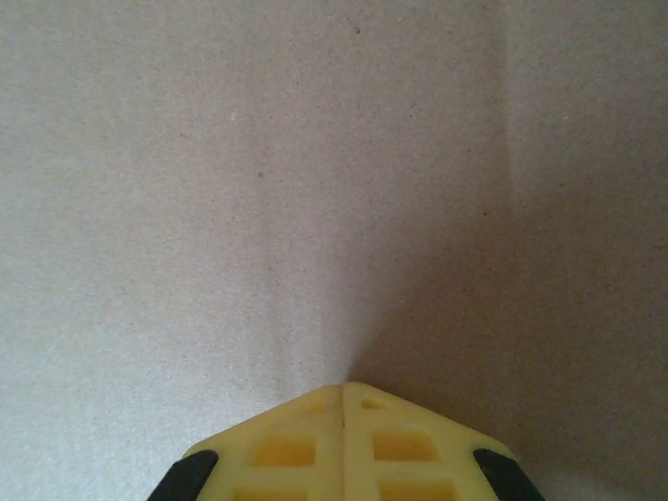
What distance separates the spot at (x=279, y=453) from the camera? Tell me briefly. The spot at (x=279, y=453) sits about 0.071 meters away.
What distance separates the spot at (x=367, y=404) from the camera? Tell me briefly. The spot at (x=367, y=404) sits about 0.080 meters away.
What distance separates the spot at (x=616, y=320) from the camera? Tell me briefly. The spot at (x=616, y=320) sits about 0.081 meters away.
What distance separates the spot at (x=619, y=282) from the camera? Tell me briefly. The spot at (x=619, y=282) sits about 0.081 meters away.
